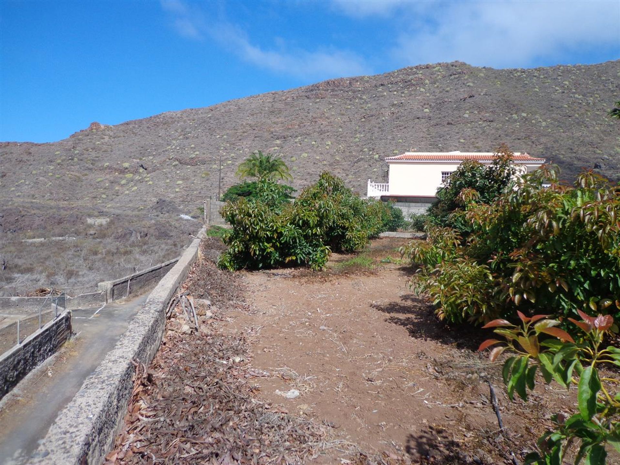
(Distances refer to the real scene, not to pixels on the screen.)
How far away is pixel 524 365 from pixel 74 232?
24220 mm

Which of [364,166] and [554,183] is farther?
[364,166]

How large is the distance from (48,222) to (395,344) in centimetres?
2413

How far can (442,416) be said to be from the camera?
3.53 m

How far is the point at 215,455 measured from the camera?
275cm

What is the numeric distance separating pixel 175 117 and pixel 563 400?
70.9 metres

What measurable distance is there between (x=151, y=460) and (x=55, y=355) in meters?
7.52

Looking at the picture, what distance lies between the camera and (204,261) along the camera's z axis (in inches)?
453

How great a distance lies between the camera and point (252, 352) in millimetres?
4973

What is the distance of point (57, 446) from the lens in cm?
225

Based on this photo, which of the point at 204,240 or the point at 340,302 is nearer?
the point at 340,302

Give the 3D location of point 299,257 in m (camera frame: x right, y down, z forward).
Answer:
(-0.27, 0.62, 10.34)

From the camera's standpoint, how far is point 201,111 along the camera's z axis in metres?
68.8

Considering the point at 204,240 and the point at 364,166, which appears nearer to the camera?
the point at 204,240

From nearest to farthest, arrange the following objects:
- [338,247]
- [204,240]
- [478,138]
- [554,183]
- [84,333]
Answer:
1. [554,183]
2. [84,333]
3. [338,247]
4. [204,240]
5. [478,138]

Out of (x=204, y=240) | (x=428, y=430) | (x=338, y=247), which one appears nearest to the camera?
(x=428, y=430)

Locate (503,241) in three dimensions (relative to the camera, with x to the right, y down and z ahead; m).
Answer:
(2.36, 0.11, 5.11)

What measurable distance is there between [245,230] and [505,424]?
24.9 ft

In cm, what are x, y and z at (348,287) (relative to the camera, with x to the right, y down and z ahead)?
(79, 111, 855)

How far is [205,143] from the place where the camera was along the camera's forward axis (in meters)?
54.1

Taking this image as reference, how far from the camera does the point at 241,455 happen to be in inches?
110

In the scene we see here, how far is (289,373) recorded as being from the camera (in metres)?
4.38

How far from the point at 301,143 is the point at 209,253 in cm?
3773
